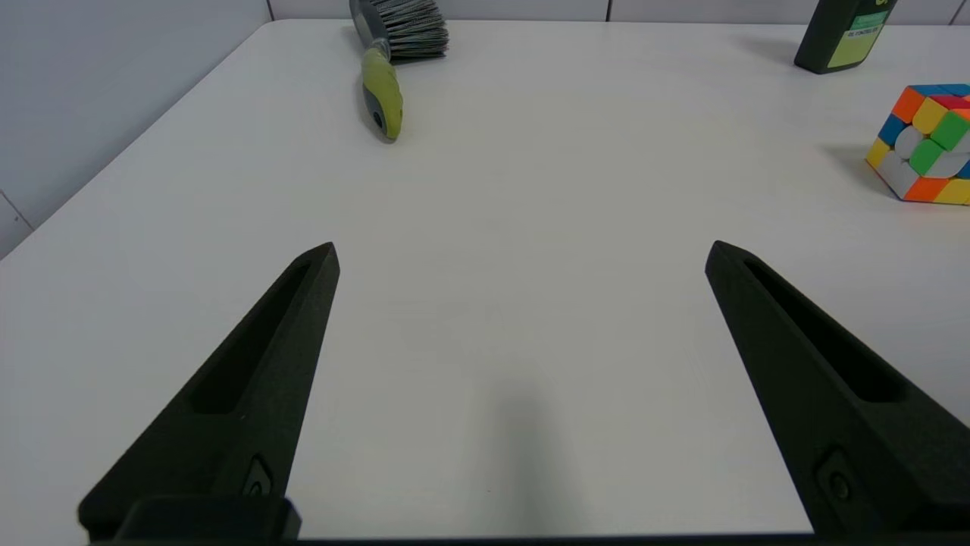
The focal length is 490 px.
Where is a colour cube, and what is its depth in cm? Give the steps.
Location: (918, 158)
Endpoints: (918, 85), (918, 201)
Span in pixels = 201 - 85 = 116 px
Real span ≈ 7.3 cm
Distance from the camera = focal length * real span / span in pixels = 490 * 7.3 / 116 = 30.8 cm
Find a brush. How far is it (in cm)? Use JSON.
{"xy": [402, 31], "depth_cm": 47.4}
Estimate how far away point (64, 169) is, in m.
0.330
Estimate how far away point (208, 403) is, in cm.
7.6
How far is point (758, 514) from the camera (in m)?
0.172
